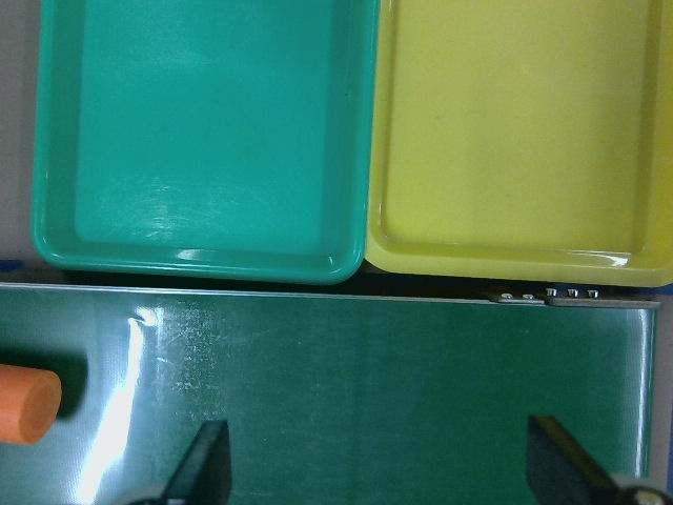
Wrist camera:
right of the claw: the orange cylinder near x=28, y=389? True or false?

False.

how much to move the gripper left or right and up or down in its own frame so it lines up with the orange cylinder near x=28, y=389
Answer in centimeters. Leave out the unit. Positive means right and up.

-20.0, -4.0

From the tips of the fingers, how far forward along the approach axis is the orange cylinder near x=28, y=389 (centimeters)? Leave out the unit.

13.1

